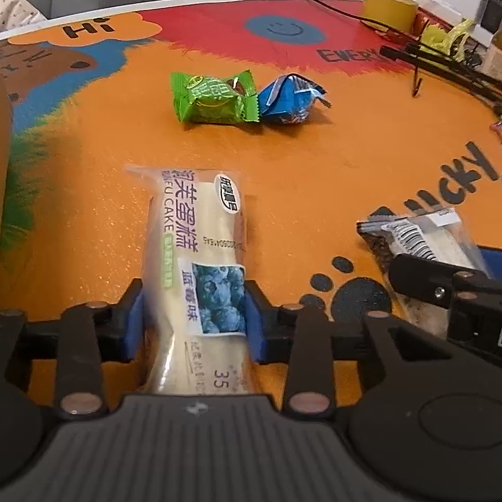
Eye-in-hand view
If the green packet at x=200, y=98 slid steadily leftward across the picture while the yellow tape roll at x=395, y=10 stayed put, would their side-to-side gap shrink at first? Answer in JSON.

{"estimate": "no"}

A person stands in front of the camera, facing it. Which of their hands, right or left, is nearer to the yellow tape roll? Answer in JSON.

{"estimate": "left"}

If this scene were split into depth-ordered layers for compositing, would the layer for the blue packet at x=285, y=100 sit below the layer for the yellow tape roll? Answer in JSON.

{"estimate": "no"}

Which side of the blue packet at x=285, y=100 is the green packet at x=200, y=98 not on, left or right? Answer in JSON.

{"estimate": "right"}

